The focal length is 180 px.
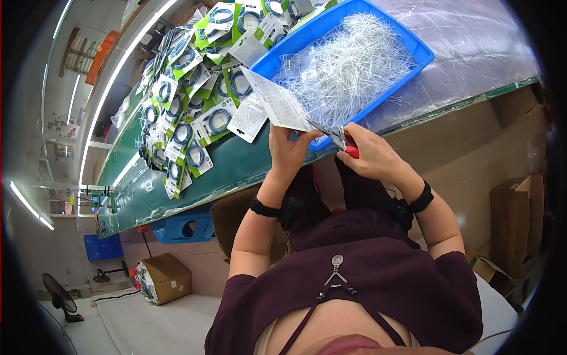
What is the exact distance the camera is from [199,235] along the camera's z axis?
1275mm

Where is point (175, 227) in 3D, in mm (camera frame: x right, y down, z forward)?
(-731, 369, 1051)

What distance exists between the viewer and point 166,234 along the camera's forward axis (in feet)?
3.28

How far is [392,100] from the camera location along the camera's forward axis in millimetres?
372

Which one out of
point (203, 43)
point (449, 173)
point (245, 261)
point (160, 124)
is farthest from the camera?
point (449, 173)

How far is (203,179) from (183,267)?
1570 mm

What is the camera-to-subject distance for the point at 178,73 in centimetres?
42.5

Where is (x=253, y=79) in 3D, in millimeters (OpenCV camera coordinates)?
(-37, -121, 210)

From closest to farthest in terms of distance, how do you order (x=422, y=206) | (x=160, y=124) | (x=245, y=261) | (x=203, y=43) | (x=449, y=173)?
(x=422, y=206), (x=245, y=261), (x=203, y=43), (x=160, y=124), (x=449, y=173)

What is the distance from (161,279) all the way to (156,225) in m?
0.76

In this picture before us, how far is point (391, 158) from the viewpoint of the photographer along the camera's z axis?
25.6cm

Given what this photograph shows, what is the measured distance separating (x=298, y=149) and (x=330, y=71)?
0.24 m

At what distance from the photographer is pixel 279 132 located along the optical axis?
280 millimetres

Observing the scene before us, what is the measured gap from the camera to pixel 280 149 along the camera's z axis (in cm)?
28.8

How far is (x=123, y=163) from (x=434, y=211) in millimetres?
1826

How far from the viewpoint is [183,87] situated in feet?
1.68

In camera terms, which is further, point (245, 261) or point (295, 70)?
point (295, 70)

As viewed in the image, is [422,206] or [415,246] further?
[415,246]

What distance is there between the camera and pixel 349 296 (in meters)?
0.18

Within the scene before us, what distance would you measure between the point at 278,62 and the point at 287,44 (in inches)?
2.40

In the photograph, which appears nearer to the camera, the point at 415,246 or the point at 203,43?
the point at 415,246

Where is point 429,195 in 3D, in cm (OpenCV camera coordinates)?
(24.9, 3.8, 23.0)

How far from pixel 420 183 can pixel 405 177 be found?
0.03 metres
